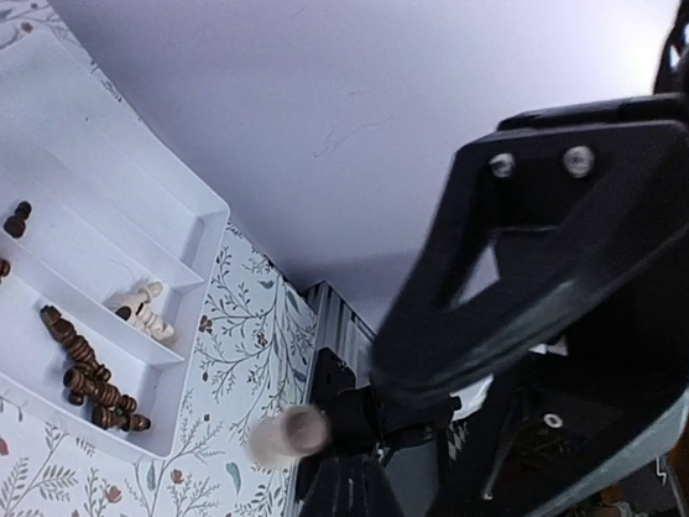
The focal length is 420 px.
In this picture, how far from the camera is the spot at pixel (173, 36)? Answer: About 40.3 centimeters.
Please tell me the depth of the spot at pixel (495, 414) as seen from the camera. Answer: The camera is 10.7 centimeters from the spot at pixel (495, 414).
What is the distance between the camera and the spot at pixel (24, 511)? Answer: It's about 16.1 centimeters away.
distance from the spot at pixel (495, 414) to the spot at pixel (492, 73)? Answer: approx 42.3 centimeters
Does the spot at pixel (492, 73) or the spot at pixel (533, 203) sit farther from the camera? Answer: My answer is the spot at pixel (492, 73).
